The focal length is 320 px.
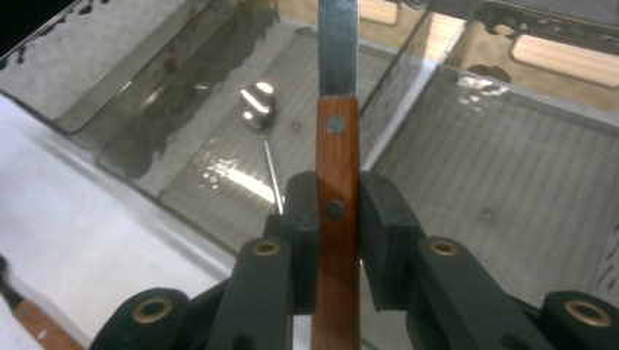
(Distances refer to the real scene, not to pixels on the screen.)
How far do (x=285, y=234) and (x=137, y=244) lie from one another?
25.2cm

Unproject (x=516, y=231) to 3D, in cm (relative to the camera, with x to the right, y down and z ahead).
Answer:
(15.3, 4.1, 23.2)

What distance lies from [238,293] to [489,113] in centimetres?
29.7

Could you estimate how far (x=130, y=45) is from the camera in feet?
1.301

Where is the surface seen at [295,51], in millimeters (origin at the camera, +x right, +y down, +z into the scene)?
(-15, -138, 355)

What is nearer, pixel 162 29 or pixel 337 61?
pixel 337 61

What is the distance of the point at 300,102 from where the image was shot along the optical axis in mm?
319

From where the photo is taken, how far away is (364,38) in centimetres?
34.1

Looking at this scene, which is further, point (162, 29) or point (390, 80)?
point (162, 29)

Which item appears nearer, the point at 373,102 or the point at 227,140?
the point at 373,102

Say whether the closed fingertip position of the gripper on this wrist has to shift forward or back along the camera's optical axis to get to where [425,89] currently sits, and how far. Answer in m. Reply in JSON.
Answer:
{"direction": "forward", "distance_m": 0.101}

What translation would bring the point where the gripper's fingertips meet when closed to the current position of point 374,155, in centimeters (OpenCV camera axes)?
(4.8, -2.4, 16.3)

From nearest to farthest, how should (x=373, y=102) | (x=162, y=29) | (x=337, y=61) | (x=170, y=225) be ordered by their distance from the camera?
(x=337, y=61) → (x=373, y=102) → (x=170, y=225) → (x=162, y=29)

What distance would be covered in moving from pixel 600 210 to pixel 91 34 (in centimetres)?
51.0

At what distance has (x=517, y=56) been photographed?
0.866ft

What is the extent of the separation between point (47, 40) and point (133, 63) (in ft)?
0.272

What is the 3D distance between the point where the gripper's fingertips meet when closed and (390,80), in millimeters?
156

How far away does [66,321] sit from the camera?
248 millimetres

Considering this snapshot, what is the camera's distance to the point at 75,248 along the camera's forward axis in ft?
0.914

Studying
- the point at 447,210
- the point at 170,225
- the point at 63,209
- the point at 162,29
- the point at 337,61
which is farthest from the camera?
the point at 162,29

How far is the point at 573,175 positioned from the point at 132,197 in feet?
1.233

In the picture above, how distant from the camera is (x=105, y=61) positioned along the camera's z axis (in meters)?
0.378

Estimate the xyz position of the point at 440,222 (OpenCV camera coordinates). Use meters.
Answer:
(0.101, 0.036, 0.243)

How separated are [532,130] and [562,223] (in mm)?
84

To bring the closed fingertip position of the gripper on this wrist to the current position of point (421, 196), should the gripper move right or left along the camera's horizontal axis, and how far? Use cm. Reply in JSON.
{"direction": "right", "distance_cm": 8.1}

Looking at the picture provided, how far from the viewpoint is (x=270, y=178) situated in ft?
0.925

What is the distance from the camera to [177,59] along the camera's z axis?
284mm
